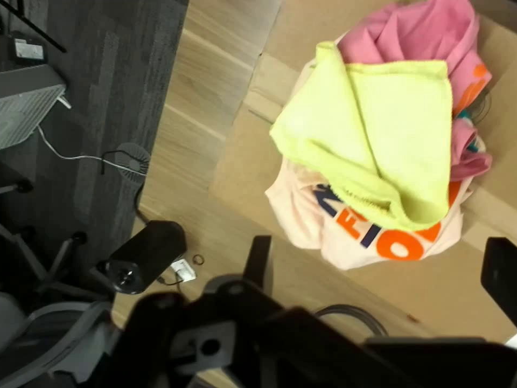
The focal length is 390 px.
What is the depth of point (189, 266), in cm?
103.8
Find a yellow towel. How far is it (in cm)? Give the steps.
Location: (361, 127)
Endpoints: (276, 120), (449, 150)
Span in the image = √((449 - 276)² + (150 - 120)²) = 176 px
Physical span ≈ 18.0 cm
Distance from the camera = focal length · physical span / span in the image = 390 · 18.0 / 176 = 39.9 cm
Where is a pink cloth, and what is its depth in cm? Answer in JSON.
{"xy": [421, 31], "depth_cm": 36.5}
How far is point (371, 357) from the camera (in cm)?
8.0
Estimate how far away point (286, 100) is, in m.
0.47
